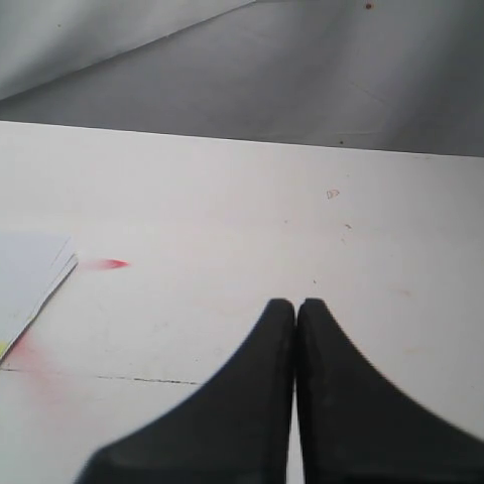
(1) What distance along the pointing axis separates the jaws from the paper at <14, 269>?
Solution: ~27.5 cm.
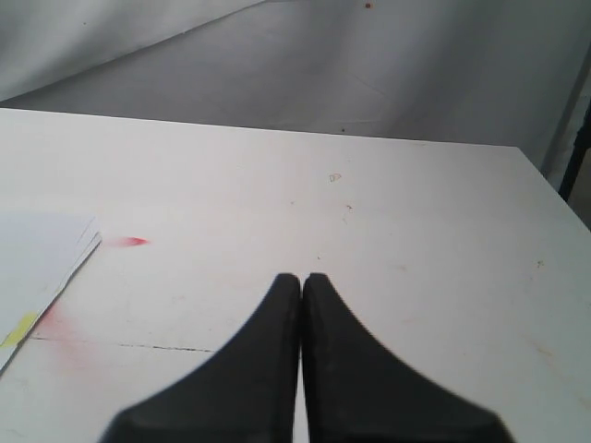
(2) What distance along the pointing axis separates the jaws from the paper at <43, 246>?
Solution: ~27.5 cm.
